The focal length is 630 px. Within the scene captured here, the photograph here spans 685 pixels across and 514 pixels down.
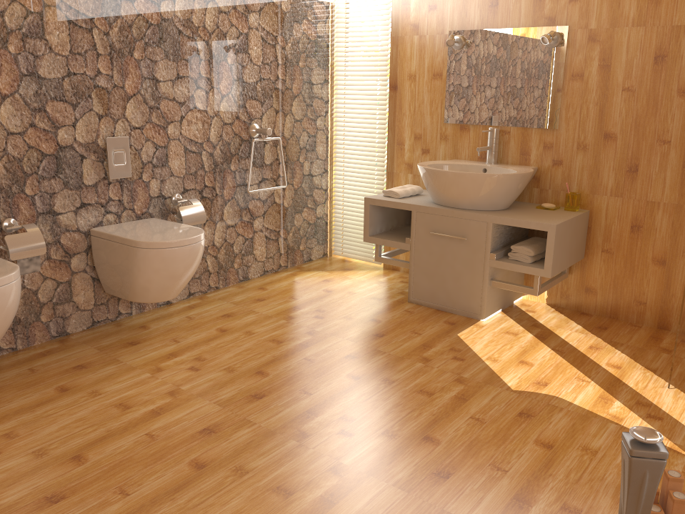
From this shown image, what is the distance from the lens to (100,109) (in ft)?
9.82

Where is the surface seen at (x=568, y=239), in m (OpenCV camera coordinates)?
(1.15, -0.09, 3.19)

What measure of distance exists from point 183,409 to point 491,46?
253cm

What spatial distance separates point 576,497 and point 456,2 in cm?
278

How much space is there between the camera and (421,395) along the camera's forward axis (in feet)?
8.30

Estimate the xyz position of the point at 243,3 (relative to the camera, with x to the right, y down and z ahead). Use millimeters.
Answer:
(-550, -1416, 3558)

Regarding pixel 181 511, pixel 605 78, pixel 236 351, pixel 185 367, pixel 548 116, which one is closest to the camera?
pixel 181 511

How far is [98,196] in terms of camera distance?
3.06m

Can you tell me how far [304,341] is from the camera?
3.06 meters

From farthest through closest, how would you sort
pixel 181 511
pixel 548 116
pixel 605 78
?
pixel 548 116, pixel 605 78, pixel 181 511

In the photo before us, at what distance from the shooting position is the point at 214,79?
3.49 m

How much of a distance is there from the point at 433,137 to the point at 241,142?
3.83 ft

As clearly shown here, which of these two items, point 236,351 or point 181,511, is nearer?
point 181,511

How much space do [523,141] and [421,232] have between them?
77 centimetres

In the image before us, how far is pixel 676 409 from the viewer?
244 centimetres

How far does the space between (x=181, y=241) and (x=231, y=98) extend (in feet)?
3.66

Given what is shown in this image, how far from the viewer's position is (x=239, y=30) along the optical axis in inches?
140

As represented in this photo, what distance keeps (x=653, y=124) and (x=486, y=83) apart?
0.93 m

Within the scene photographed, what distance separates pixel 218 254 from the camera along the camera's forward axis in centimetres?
372

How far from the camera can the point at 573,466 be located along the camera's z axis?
2063 mm

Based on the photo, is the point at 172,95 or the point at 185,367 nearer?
the point at 185,367

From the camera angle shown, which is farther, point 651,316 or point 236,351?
point 651,316

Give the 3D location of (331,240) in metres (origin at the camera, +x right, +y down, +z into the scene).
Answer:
(-0.08, -0.12, 4.54)
